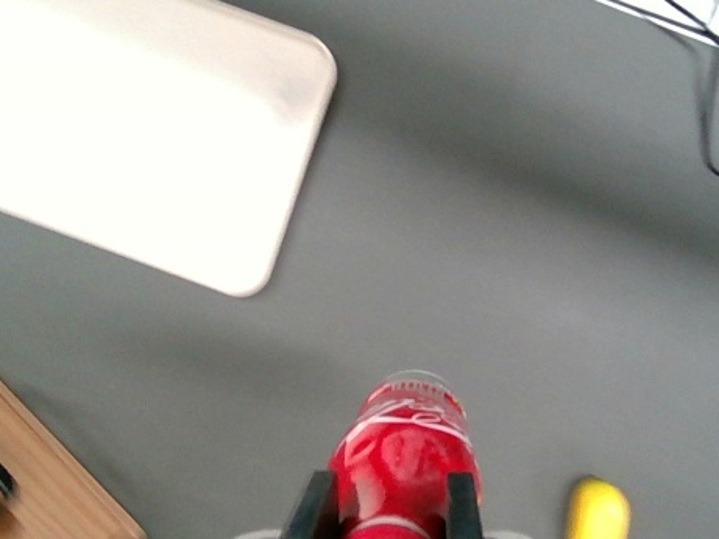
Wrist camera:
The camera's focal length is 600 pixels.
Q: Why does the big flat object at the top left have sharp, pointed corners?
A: It doesn't; its corners are rounded.
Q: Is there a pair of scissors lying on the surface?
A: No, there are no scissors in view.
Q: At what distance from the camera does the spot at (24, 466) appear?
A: Approximately 601 mm
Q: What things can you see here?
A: There's a red bottle between dark gripper fingers, a white tray-like object, something yellow, part of a wooden object and some black cable on a grey surface.
